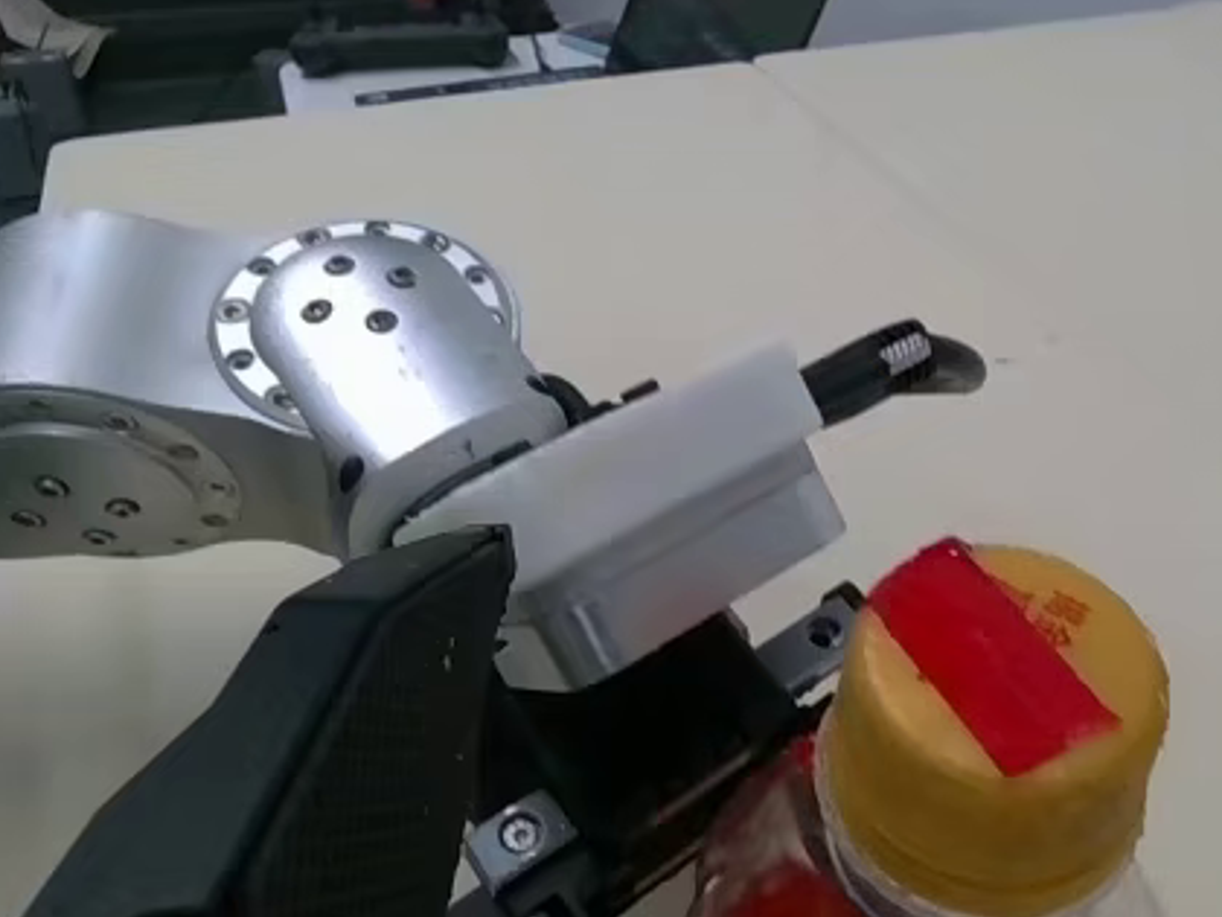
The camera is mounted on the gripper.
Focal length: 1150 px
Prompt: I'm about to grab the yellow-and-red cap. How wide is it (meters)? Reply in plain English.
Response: About 0.027 m across.

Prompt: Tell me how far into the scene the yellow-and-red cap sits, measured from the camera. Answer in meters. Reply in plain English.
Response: Roughly 0.099 m.

